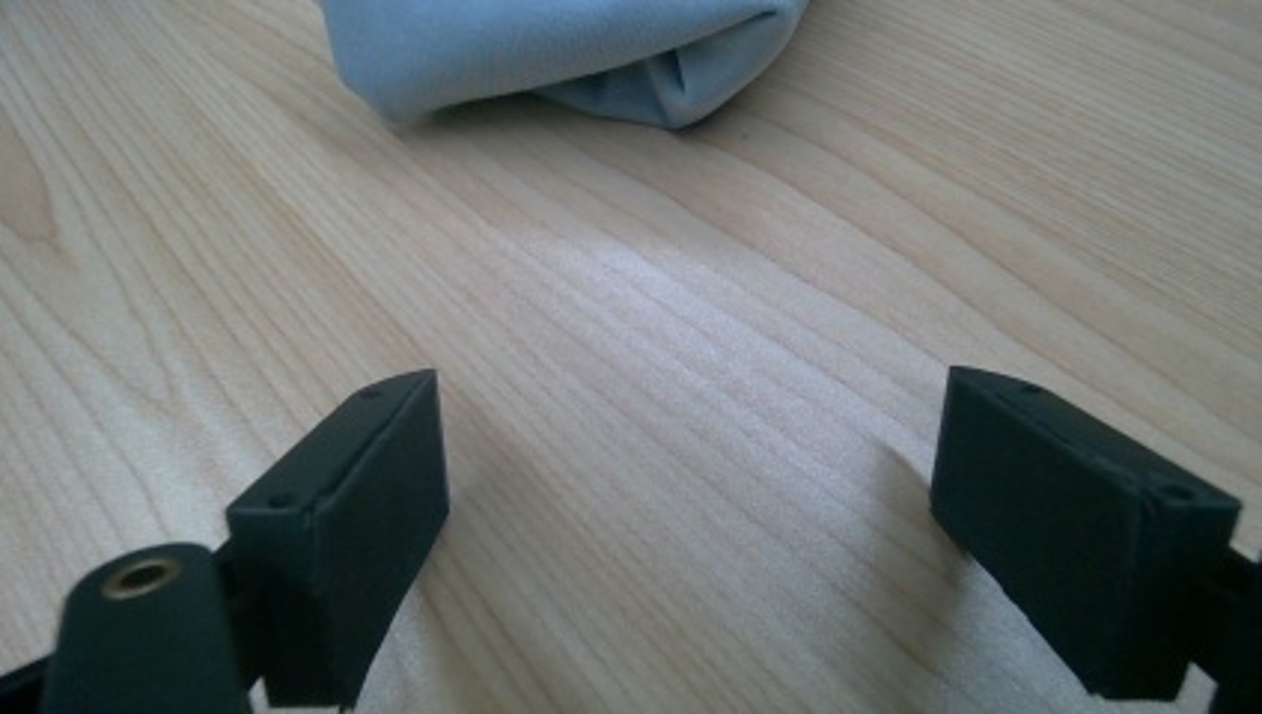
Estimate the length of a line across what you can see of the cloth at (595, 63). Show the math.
Real size ~ 8.3 cm
Edge pixels: (337, 63), (769, 63)
Size in pixels = 769 - 337 = 432 px
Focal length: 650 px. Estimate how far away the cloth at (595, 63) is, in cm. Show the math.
Depth = focal length * real size / size in pixels = 650 * 8.3 / 432 = 12.5 cm
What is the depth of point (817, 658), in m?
0.09
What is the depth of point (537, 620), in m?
0.09
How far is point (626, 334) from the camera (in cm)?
11.5
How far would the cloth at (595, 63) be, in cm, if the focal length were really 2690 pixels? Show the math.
Depth = focal length * real size / size in pixels = 2690 * 8.3 / 432 = 51.7 cm
